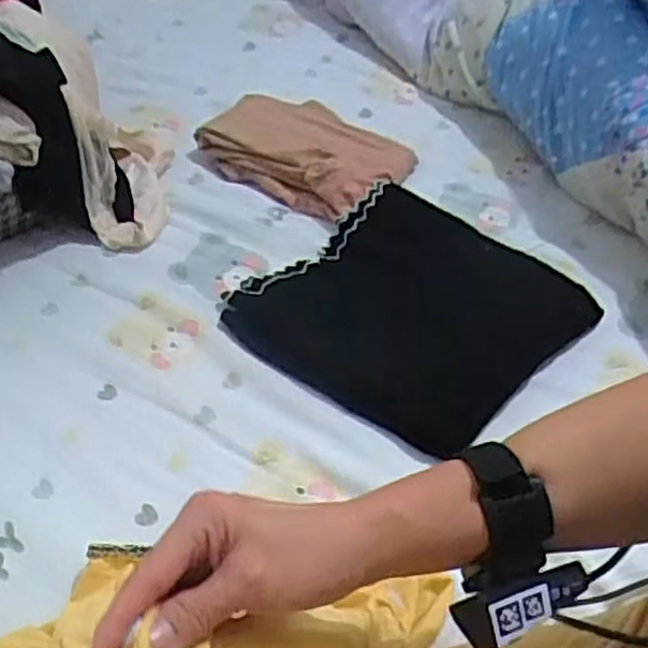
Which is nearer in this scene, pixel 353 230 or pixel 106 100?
pixel 353 230

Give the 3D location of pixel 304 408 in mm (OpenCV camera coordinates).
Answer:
(-19, 79, 707)

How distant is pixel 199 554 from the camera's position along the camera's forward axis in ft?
1.128

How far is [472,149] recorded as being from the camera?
39.85 inches

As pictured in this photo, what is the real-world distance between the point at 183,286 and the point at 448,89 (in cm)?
49.2

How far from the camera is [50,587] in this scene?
0.566m

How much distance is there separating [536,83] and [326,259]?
32.5 cm

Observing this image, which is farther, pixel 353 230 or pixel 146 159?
pixel 146 159

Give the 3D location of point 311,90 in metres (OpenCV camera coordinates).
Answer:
(-0.024, -0.354, 1.242)

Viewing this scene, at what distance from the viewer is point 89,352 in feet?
2.479

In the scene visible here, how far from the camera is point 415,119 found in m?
1.097

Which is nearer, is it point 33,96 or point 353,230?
point 33,96

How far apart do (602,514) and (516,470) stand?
55 millimetres

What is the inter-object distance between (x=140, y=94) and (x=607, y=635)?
0.964m

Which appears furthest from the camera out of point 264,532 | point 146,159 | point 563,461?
point 146,159

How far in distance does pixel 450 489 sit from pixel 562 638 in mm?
146

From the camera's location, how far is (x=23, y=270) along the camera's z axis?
2.789ft

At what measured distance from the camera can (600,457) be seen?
0.405m

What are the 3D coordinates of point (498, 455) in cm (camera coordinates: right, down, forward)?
(9.1, 7.0, 40.8)

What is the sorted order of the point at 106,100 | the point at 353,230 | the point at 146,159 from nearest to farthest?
1. the point at 353,230
2. the point at 146,159
3. the point at 106,100

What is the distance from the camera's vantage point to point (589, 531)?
41.1 centimetres

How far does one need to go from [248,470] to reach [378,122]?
1.979ft

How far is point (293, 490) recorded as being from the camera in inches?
25.44
